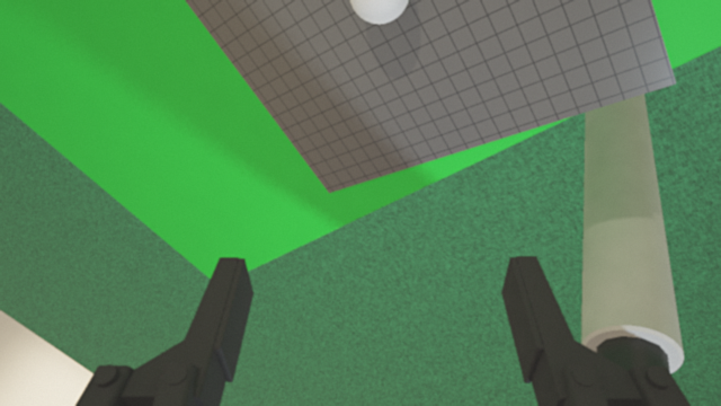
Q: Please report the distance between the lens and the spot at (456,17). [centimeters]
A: It's 35.0 cm away.
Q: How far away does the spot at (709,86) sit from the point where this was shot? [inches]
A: About 43.8 in.
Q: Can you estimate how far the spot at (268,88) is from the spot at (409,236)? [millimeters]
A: Estimated: 1352 mm.
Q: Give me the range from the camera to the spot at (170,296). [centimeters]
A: Roughly 268.9 cm.
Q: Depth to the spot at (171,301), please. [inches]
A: Approximately 107.5 in.
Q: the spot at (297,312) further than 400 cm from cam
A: no
